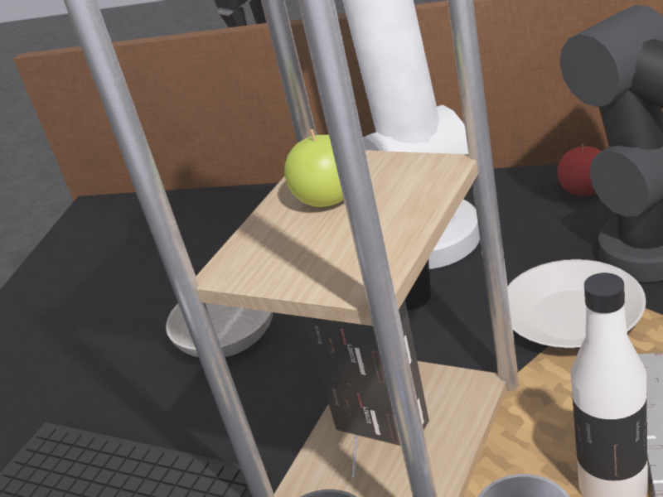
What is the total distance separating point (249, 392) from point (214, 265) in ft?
1.071

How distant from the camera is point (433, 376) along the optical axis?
0.955 meters

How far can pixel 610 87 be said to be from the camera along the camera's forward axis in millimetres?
927

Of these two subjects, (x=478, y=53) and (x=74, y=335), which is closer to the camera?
(x=478, y=53)

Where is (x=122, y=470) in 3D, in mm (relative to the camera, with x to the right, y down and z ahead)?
(-220, 233, 931)

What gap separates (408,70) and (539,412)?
416 mm

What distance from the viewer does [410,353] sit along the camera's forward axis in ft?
2.761

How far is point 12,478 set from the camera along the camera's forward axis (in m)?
0.959

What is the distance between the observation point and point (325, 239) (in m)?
0.725

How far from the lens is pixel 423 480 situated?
27.98 inches

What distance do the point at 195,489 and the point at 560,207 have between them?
24.37 inches

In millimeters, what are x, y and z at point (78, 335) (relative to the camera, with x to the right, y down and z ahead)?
(-338, 116, 1182)

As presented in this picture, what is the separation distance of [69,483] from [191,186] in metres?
0.637

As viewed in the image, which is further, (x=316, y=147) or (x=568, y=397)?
(x=568, y=397)

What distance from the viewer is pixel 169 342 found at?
1127 mm

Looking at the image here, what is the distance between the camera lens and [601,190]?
1014mm

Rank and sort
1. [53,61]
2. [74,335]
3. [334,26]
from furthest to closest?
[53,61]
[74,335]
[334,26]
